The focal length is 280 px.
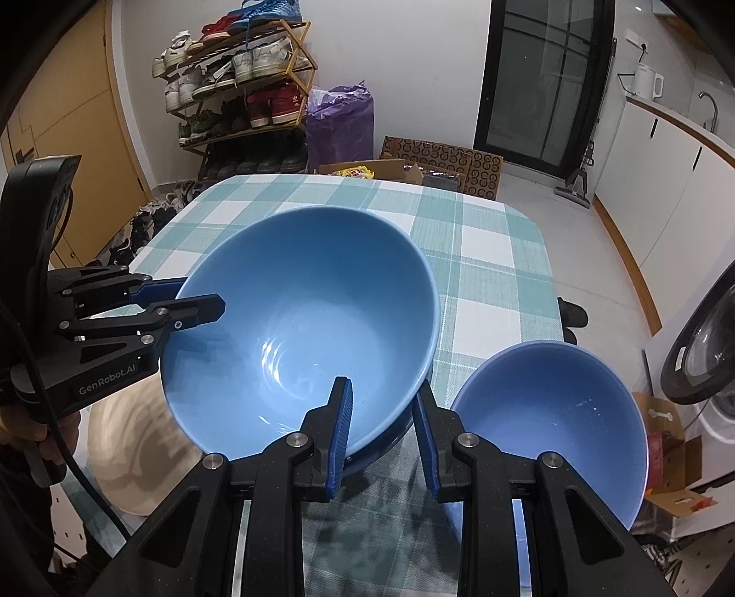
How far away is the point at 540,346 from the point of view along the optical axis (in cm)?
17.5

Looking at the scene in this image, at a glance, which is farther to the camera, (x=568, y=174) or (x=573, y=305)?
(x=568, y=174)

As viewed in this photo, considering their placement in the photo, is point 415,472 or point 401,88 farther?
point 401,88

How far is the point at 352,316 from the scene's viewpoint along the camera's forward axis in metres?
0.21

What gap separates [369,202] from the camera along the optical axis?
0.43 metres

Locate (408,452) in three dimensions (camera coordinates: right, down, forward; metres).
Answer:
(0.023, 0.111, 0.212)

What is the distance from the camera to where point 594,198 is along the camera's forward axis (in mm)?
1379

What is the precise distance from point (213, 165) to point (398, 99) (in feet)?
2.94

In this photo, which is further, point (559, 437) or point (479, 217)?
point (479, 217)

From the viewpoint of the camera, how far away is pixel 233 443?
12.6 cm

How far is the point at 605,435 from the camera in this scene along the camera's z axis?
0.16m

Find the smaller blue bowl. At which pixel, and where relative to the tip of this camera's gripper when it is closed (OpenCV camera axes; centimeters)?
[551, 418], offset (14.4, 4.9, 6.6)

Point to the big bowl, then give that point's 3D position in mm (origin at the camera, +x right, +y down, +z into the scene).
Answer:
(299, 322), at (-64, 4, 216)

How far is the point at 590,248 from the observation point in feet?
3.69

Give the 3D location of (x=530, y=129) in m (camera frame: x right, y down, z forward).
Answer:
(0.933, -1.170, 1.267)

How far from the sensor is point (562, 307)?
31.57 inches

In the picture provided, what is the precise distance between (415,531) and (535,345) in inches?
6.62

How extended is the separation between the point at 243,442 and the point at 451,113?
118.8cm

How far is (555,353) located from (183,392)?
0.814ft
